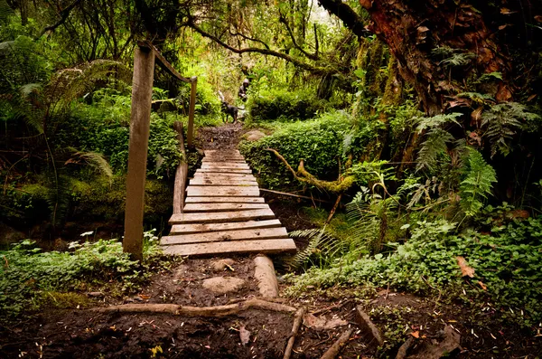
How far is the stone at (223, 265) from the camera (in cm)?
322.5
